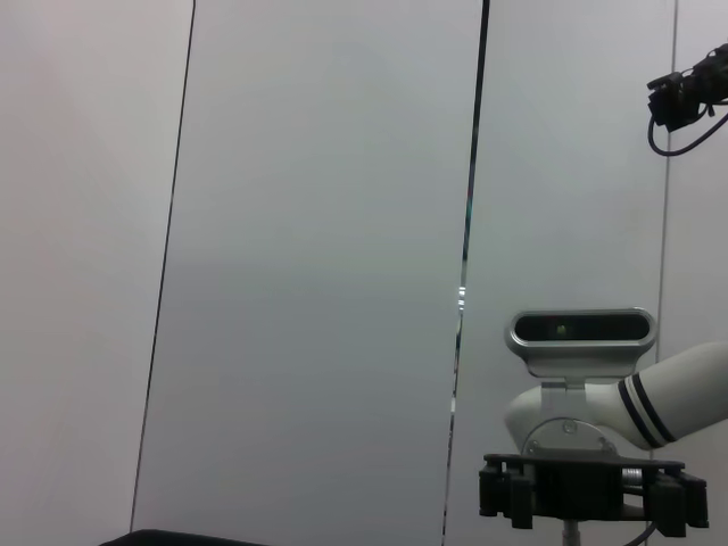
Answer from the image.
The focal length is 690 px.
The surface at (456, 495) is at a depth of 843 mm.
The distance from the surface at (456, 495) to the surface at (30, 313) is 520 mm.
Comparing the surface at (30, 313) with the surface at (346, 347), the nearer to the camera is the surface at (30, 313).
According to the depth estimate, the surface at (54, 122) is 663 mm from the camera.
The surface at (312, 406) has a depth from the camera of 866 mm.
